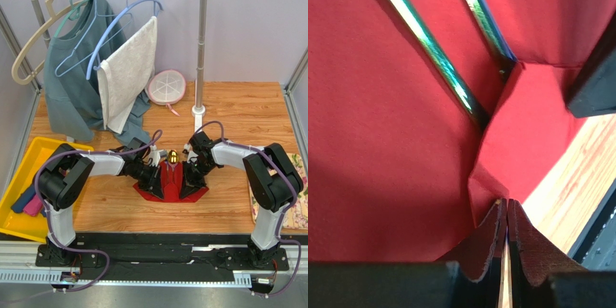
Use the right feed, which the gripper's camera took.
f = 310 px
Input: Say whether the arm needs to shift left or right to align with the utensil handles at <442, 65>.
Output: left
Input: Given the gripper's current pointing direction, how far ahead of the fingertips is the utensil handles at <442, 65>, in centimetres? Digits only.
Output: 0.6
